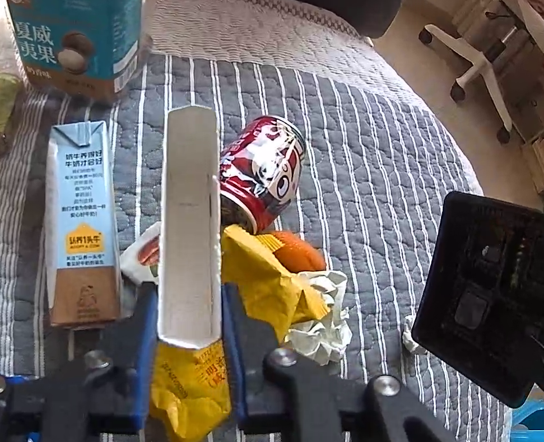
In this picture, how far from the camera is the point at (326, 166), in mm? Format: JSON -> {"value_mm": 310}
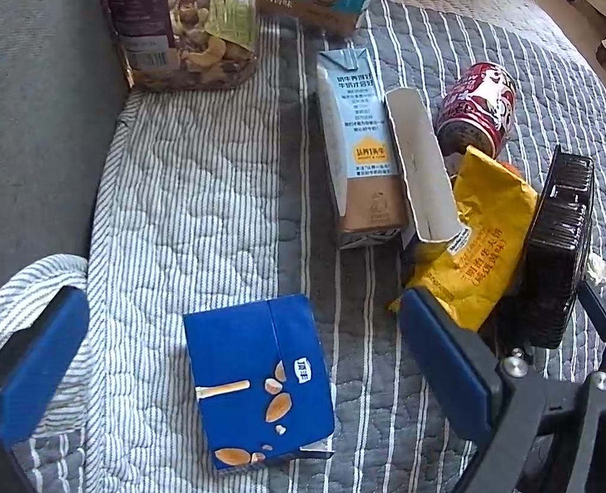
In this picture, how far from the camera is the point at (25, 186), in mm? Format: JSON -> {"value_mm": 115}
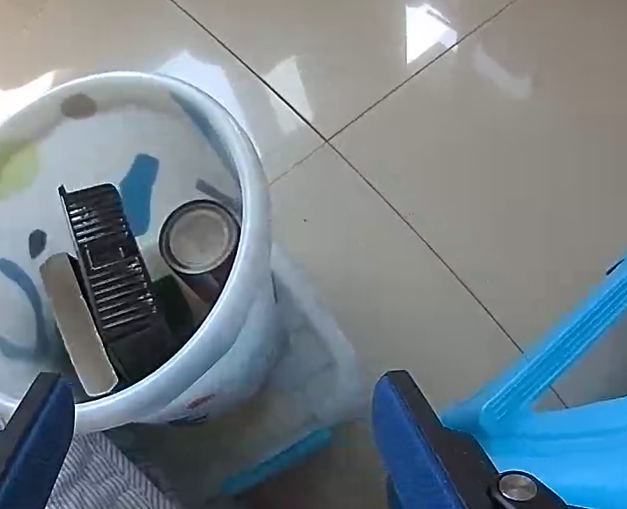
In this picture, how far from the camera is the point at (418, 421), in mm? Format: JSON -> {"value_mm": 99}
